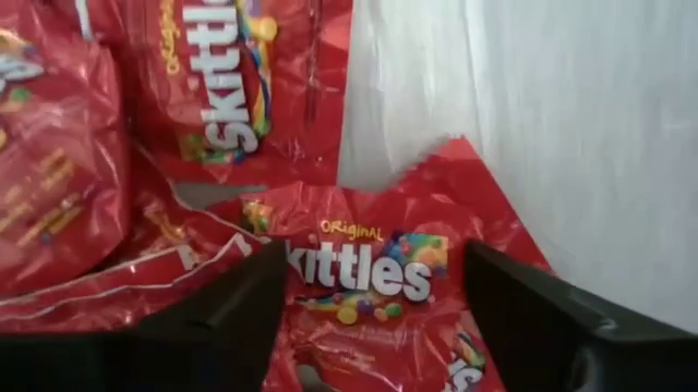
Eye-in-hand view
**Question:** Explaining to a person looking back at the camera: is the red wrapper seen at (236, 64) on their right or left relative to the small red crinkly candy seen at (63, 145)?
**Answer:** Left.

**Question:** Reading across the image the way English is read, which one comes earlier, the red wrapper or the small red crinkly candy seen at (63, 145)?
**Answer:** The small red crinkly candy.

